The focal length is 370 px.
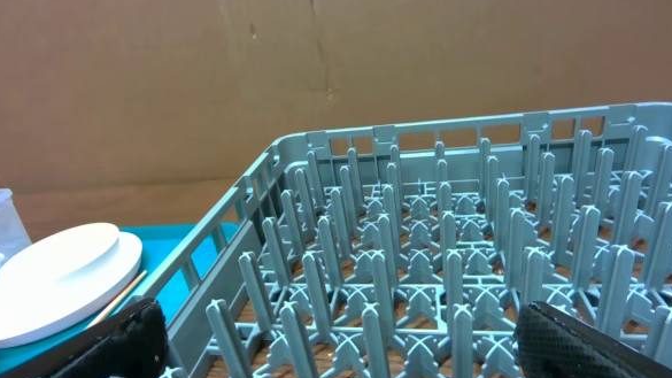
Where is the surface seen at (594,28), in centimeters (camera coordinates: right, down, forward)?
(34.3, -21.4, 48.2)

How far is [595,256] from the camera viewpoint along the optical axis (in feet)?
1.022

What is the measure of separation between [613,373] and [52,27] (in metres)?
0.830

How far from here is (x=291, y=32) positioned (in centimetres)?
55.4

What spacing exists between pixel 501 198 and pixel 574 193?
0.393 feet

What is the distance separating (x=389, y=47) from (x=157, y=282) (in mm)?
435

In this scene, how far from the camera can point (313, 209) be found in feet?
1.563

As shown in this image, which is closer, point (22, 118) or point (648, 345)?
point (648, 345)

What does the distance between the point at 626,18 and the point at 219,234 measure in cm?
56.7

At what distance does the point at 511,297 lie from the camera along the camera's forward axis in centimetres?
30.9

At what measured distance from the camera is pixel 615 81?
19.79 inches

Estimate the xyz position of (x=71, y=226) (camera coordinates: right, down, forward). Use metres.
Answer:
(-0.438, 0.063, 0.620)

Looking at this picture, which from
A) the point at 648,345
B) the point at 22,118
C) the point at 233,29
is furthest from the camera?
the point at 22,118

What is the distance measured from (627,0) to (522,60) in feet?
0.448

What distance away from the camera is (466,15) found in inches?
19.79

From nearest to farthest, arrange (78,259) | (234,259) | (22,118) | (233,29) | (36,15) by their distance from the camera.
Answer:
(234,259) → (78,259) → (233,29) → (36,15) → (22,118)

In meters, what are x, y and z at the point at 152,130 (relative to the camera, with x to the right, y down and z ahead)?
(-0.334, -0.107, 0.678)

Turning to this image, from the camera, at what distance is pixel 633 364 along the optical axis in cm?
6.1

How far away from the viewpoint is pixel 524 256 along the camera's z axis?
29.5cm

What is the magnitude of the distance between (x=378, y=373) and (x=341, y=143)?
0.337m

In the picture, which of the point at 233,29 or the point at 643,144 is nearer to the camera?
the point at 643,144

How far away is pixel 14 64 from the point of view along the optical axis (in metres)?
0.676

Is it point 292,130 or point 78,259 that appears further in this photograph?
point 292,130
